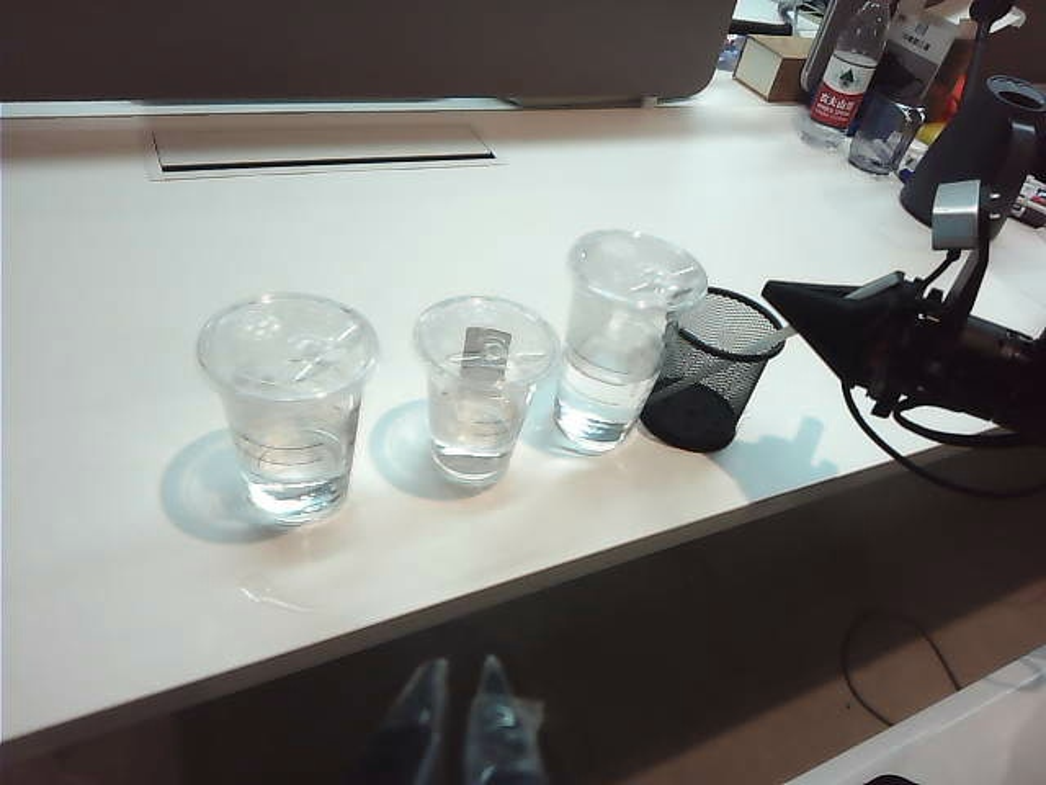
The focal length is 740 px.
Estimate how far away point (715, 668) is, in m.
1.277
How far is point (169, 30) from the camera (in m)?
0.793
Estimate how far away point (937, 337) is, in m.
0.446
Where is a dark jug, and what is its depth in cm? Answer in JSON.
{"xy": [992, 143], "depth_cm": 90.3}
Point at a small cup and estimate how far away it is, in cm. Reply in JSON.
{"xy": [288, 358], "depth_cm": 41.2}
